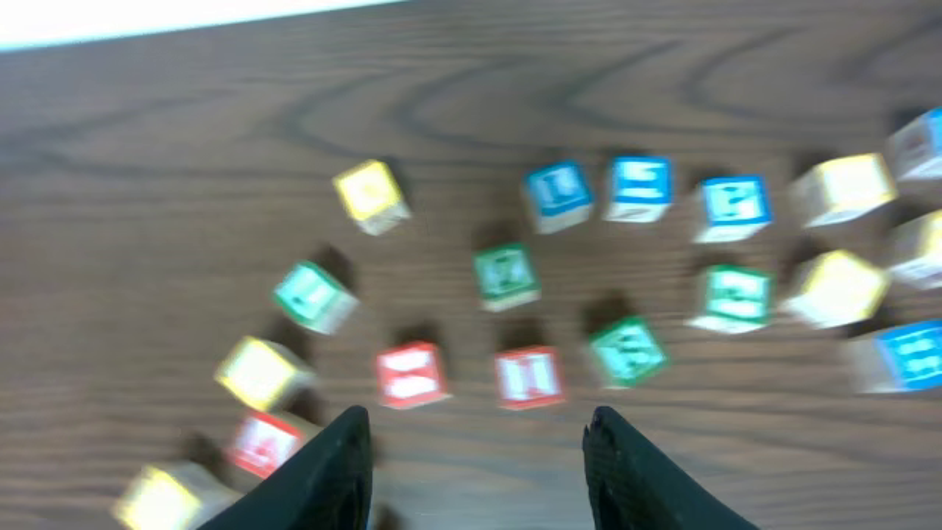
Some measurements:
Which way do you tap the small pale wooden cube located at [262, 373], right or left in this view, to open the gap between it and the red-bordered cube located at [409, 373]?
left
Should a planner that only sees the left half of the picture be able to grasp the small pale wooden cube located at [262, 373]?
yes
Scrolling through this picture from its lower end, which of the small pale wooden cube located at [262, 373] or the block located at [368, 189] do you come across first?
the small pale wooden cube
